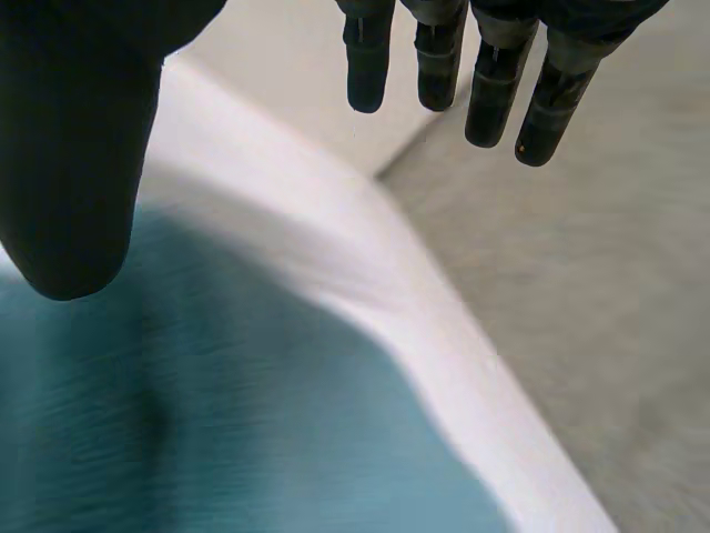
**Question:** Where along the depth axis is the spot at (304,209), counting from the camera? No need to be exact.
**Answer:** about 20 inches

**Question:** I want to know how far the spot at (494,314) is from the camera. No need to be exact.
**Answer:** about 26 inches

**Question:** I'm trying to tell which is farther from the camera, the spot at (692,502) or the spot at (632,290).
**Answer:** the spot at (632,290)

